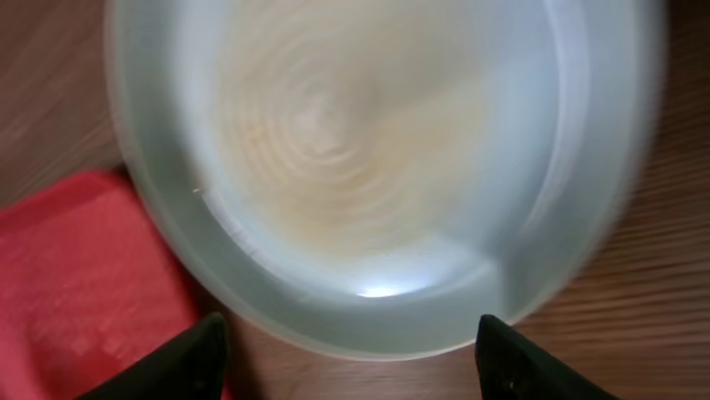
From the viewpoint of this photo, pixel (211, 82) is 166 millimetres away.
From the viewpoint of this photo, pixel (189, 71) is 172 millimetres away.
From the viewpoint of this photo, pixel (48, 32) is 211 millimetres away.
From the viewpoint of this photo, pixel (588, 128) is 113 millimetres away.
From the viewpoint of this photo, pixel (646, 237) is 114 millimetres away.
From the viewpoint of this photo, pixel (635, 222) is 114 millimetres away.
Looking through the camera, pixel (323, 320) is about 178 millimetres away.
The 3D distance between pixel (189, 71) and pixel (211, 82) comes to 17 millimetres.
